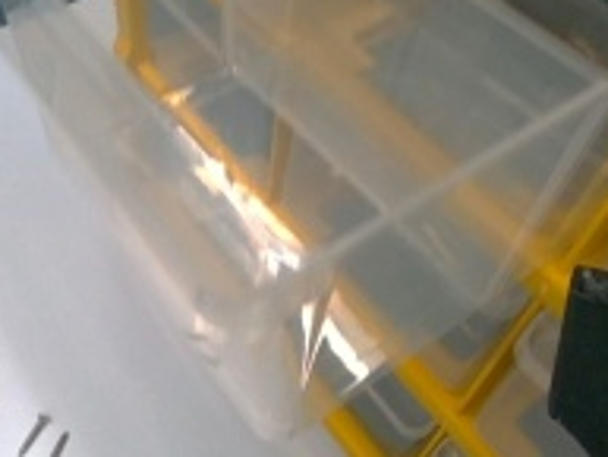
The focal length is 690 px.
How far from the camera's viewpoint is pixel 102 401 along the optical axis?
37.5cm

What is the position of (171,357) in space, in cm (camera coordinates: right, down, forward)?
(-7.8, 7.6, 39.5)

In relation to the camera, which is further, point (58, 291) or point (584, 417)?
point (58, 291)

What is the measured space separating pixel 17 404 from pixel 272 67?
0.871ft

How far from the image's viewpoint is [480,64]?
0.476 feet

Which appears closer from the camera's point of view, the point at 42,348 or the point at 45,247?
the point at 42,348

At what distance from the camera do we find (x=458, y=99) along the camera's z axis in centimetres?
15.7

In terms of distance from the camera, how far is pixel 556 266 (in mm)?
194

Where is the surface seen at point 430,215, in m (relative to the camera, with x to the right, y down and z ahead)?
(0.018, -0.002, 0.104)

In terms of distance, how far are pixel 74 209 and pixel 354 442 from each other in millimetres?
241

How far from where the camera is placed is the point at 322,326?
4.29 inches

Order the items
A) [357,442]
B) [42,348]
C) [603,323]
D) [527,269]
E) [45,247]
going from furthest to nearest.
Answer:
1. [45,247]
2. [42,348]
3. [357,442]
4. [527,269]
5. [603,323]

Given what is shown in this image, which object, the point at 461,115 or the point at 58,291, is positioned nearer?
the point at 461,115

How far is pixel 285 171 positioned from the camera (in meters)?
0.295

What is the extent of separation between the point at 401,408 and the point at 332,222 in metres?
0.081

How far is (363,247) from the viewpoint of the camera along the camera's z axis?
96 millimetres

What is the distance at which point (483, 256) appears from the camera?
14.2 cm

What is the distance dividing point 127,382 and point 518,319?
24.4 centimetres

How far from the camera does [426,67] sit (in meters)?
0.159

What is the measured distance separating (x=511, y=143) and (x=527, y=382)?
14.0cm

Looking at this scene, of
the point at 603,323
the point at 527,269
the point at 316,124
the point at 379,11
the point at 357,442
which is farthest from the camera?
the point at 357,442

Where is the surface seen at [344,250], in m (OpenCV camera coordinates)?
(0.005, 0.003, 0.092)

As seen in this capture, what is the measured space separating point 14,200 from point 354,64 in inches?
13.68
